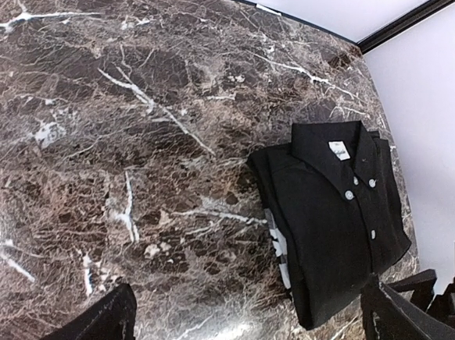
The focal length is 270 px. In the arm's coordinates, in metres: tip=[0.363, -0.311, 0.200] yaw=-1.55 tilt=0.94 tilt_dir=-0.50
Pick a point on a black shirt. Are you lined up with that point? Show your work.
Black shirt: at (336, 207)
Spot straight below the gripper: (143, 268)
Gap right in the picture ~ 0.204 m
Gap up in the picture ~ 0.068 m
Picture right, in the arm's axes = (cos(yaw), sin(yaw)) = (cos(-1.55), sin(-1.55)) = (0.021, -1.000)
Picture up, in the arm's axes = (-sin(yaw), cos(yaw)) = (1.000, 0.021)
Move = gap right * picture right + gap up * picture up = 0.204 * (0.021, -1.000) + 0.068 * (1.000, 0.021) = (0.072, -0.203) m
New position = tip + move = (0.363, -0.311) + (0.072, -0.203) = (0.435, -0.514) m
Distance to move = sqrt(0.072**2 + (-0.203)**2) = 0.215 m
Lined up (within 0.02 m)? 0.215 >= 0.02, so no
